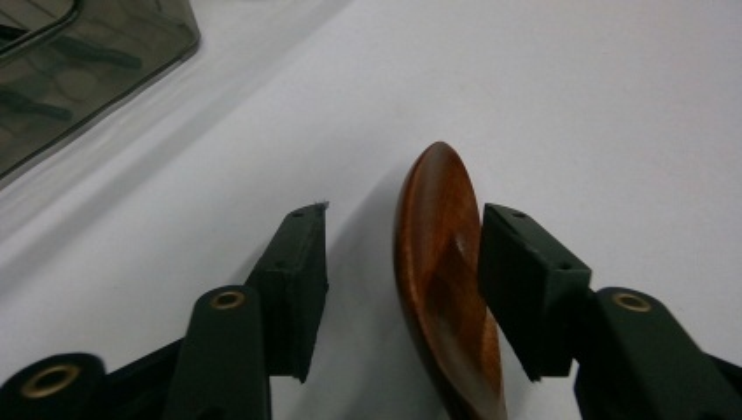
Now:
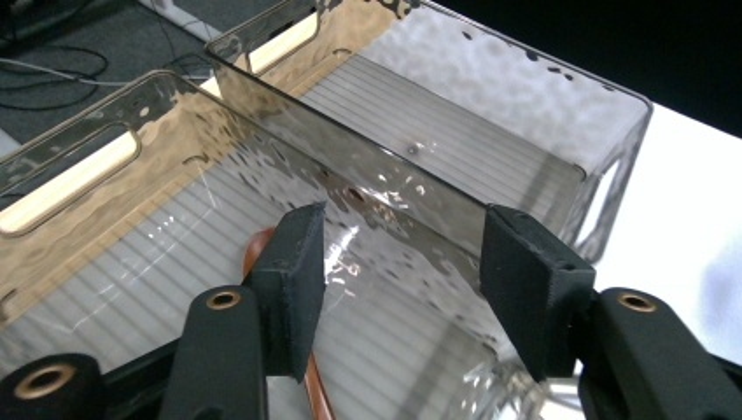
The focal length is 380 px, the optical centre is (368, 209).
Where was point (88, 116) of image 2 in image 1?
out of view
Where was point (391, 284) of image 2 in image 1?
out of view
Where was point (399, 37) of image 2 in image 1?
out of view
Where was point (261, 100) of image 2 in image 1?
out of view
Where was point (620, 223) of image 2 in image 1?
out of view
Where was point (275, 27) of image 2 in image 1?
out of view
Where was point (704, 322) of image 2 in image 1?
out of view
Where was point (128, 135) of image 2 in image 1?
out of view
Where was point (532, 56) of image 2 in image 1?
out of view
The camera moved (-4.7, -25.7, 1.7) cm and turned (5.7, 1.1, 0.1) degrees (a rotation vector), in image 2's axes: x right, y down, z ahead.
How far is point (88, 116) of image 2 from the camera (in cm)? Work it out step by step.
Match in image 1: out of view, so can't triangulate
Depth by eye ≈ 20.7 cm
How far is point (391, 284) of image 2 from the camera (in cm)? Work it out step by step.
Match in image 1: out of view, so can't triangulate
Depth by eye ≈ 24.2 cm
